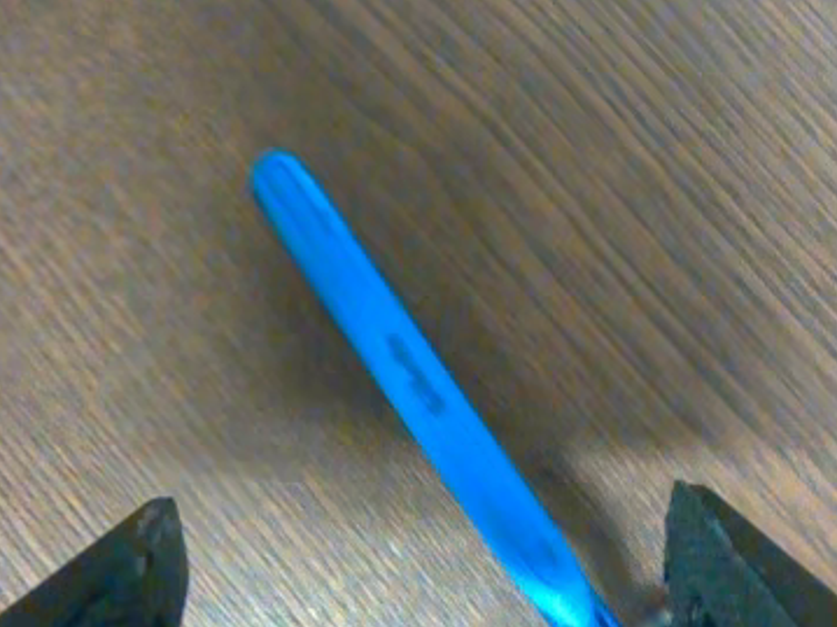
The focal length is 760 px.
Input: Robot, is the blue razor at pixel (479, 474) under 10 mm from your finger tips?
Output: No
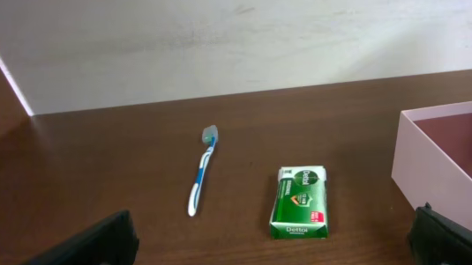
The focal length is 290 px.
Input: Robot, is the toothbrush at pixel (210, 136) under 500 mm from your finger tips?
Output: Yes
